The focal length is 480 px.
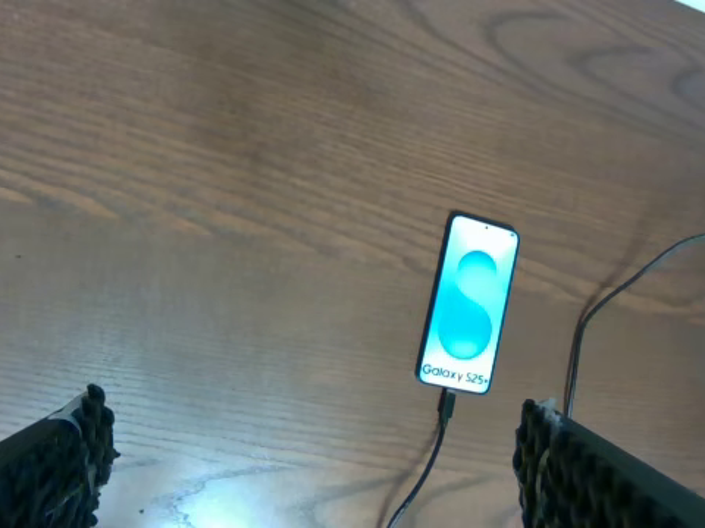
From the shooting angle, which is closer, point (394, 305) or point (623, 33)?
point (394, 305)

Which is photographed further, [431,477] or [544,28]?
[544,28]

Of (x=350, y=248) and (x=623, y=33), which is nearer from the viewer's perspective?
(x=350, y=248)

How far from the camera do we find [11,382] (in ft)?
1.080

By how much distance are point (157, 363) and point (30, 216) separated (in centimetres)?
14.5

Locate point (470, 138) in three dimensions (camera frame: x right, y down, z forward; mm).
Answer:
(111, -119, 462)

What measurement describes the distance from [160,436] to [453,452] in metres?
0.261

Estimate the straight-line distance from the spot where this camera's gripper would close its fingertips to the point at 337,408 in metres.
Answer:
0.330

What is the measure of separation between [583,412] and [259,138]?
0.417 m

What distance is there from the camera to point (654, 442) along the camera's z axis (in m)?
0.530

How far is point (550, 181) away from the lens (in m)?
0.492

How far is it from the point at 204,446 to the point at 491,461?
0.879ft

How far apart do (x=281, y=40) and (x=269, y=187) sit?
127 millimetres

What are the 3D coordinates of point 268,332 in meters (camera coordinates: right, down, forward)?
(-0.071, 0.057, 0.393)

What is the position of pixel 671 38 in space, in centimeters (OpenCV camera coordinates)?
(35.3, -25.0, 55.2)

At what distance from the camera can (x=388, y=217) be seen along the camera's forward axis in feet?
1.417

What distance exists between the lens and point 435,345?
17.31 inches

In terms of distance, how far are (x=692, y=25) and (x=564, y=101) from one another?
205 mm

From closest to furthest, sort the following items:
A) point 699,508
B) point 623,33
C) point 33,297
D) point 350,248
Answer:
point 699,508
point 33,297
point 350,248
point 623,33

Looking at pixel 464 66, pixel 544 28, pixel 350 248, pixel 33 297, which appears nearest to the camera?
pixel 33 297

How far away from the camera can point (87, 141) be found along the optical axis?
349 millimetres

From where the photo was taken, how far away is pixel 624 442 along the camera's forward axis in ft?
1.695

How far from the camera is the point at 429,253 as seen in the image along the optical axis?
0.445 meters

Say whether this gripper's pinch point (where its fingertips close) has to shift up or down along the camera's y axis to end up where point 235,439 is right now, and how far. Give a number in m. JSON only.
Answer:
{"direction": "down", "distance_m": 0.109}

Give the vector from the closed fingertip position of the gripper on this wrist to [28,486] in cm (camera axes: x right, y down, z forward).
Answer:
(-4.2, 0.0, -2.6)

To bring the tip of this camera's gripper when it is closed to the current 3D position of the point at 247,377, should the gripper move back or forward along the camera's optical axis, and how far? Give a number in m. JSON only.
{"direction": "forward", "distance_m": 0.292}

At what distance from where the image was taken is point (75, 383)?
1.128ft
